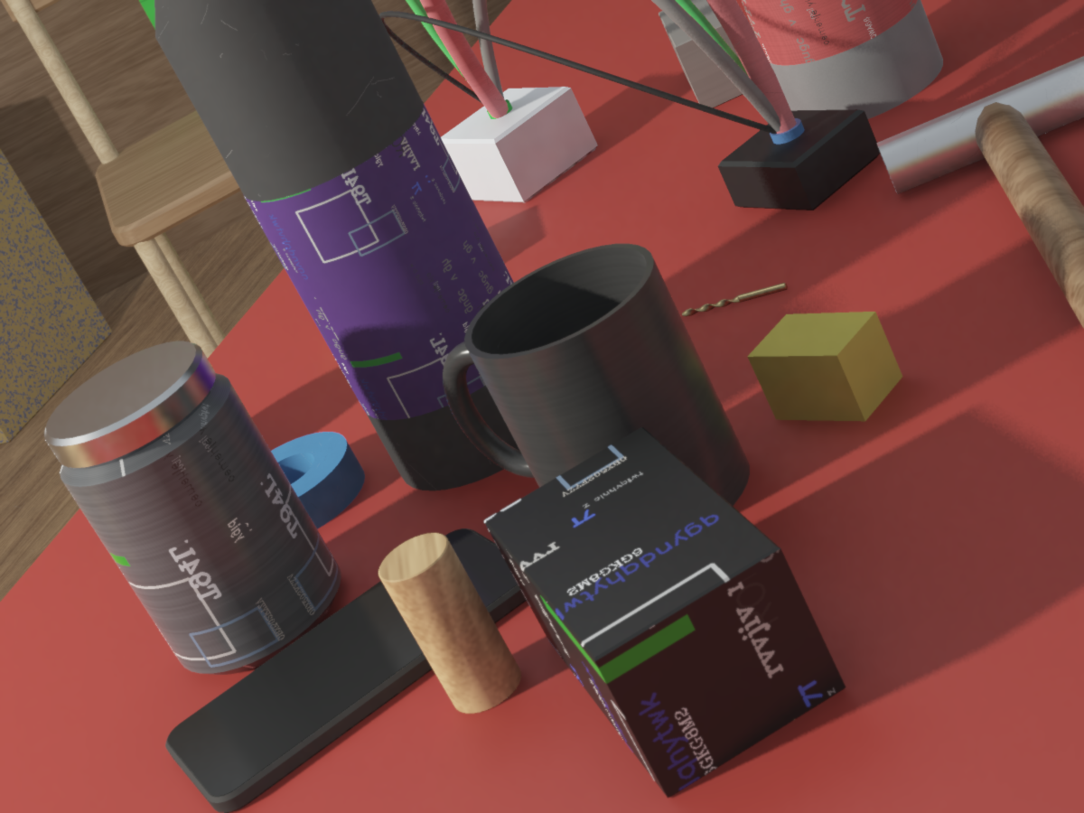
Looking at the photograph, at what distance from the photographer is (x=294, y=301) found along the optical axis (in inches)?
47.25

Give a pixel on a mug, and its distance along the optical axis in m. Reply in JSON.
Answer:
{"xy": [592, 371], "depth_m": 0.730}

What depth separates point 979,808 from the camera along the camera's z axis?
0.57 m

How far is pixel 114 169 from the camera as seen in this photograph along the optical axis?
281.8cm

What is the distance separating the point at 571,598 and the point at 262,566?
20.6 cm

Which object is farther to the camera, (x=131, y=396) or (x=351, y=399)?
(x=351, y=399)

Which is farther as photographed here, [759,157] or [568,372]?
[759,157]

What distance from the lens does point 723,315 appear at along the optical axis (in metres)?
0.92

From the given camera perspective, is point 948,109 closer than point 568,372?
No

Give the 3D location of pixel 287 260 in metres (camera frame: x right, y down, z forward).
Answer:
(-0.110, -0.063, 0.856)

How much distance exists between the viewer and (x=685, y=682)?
0.62 metres

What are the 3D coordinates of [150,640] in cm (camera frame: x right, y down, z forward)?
(-17.7, 10.6, 89.4)

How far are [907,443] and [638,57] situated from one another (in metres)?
0.62

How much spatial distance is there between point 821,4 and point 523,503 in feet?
1.37

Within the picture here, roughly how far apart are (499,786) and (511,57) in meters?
0.86

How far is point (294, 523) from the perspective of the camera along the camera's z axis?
82.5cm

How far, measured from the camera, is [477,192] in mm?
1201

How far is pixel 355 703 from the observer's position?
0.75 metres
